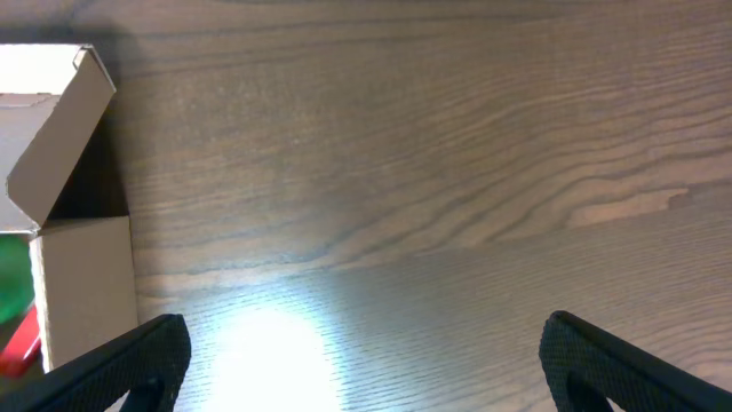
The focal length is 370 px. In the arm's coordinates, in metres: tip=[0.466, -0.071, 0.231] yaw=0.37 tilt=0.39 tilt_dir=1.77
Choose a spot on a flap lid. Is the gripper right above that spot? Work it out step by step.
Flap lid: at (57, 125)
Where the gripper would land: (345, 230)
Offset right in the image ≈ -0.188 m
Offset up in the image ≈ 0.078 m
Image right, in the arm's axes = (cos(yaw), sin(yaw)) = (cos(0.37), sin(0.37)) = (0.932, 0.362)
Image up, in the arm's axes = (-sin(yaw), cos(yaw)) = (-0.362, 0.932)
Move = offset right * image right + offset up * image up = -0.188 * (0.932, 0.362) + 0.078 * (-0.362, 0.932) = (-0.203, 0.005) m
New position = tip + move = (0.466, -0.071) + (-0.203, 0.005) = (0.263, -0.066) m
Length of the move = sqrt((-0.203)^2 + 0.005^2) = 0.203 m
Lined up (within 0.02 m)? 0.203 >= 0.02, so no
